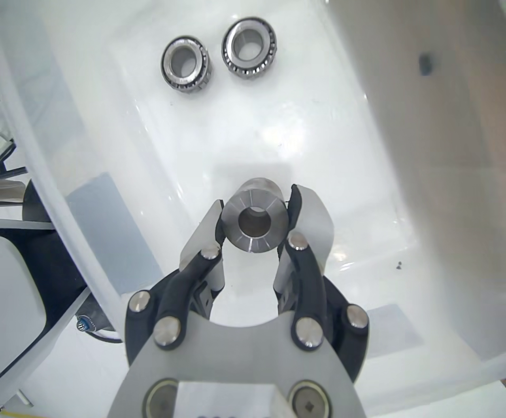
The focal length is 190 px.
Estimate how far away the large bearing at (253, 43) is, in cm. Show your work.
Physical span ~ 3.8 cm
Edges: (225, 64), (273, 30)
Span in pixels = sqrt((273 - 225)**2 + (64 - 30)**2) = 59 px
Depth = focal length * physical span / span in pixels = 190 * 3.8 / 59 = 12.2 cm
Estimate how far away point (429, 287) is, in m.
0.145
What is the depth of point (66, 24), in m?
0.159
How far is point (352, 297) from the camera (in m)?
0.162
